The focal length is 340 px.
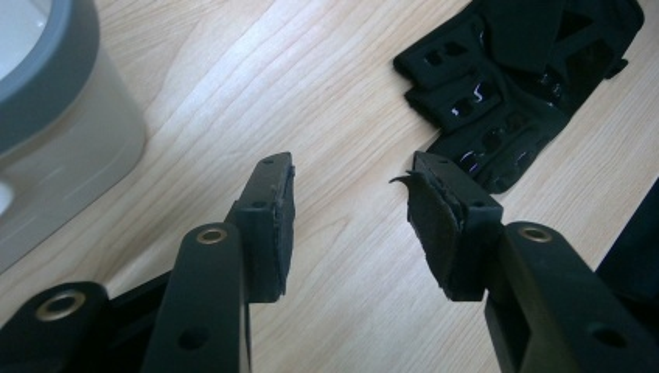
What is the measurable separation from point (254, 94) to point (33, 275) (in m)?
0.130

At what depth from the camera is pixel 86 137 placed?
0.112 meters

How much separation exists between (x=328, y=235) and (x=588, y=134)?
186 millimetres

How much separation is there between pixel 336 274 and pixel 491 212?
0.106 meters

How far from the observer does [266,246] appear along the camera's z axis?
0.081m

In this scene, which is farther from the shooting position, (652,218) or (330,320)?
(652,218)

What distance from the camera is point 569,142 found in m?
0.215

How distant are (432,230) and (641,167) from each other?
0.725 feet

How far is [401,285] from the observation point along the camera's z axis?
0.175 metres

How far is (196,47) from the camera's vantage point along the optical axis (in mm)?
182

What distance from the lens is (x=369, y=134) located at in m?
0.190

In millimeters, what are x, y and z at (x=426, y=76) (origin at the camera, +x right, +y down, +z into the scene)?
(54, -61, 188)

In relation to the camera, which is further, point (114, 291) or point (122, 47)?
point (122, 47)

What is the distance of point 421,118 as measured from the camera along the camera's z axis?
19.8cm

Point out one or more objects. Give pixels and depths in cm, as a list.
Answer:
- grey plastic bin [47, 76]: 8.0 cm

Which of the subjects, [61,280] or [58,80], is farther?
[61,280]

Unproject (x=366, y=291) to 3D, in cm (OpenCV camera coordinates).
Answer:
(1.8, 5.3, 17.0)

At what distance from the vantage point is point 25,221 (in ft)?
0.403
